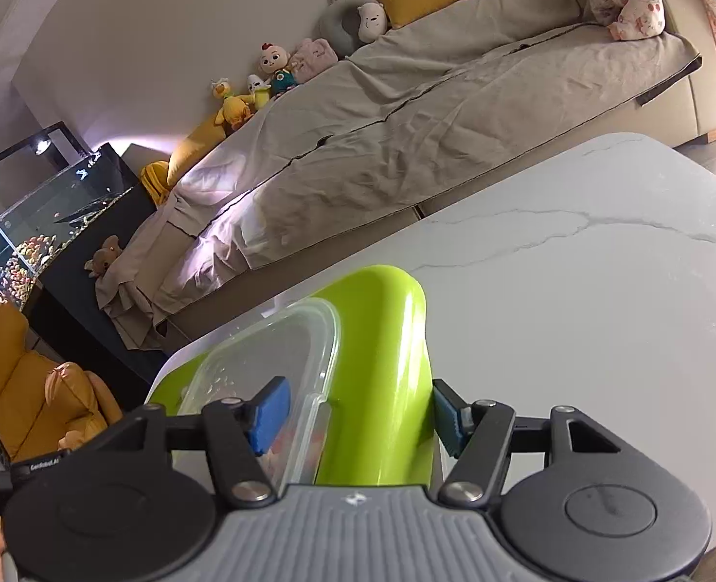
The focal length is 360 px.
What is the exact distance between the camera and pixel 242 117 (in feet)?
5.009

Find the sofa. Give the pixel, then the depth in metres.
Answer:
(405, 143), 0.940 metres

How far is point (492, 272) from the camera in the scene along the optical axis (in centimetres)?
42.8

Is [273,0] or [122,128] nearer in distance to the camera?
[273,0]

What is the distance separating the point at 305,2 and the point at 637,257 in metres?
1.709

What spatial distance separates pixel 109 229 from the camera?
4.863 feet

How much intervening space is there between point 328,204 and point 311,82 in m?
0.772

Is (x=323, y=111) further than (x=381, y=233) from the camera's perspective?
Yes

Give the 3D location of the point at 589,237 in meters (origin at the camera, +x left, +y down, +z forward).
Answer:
(-0.278, -0.067, 0.369)

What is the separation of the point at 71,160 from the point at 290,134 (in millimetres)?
1550

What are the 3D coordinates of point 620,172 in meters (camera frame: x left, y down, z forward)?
(-0.382, -0.176, 0.406)

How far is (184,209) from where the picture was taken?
1.655 meters

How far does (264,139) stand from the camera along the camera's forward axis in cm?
149.9

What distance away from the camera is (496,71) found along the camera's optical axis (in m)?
0.931

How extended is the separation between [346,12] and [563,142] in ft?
3.745

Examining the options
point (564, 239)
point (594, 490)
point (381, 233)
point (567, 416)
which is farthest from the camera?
point (381, 233)

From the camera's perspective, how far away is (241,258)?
114.9 cm

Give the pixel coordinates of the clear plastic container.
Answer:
(259, 356)

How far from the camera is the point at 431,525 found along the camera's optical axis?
48 millimetres
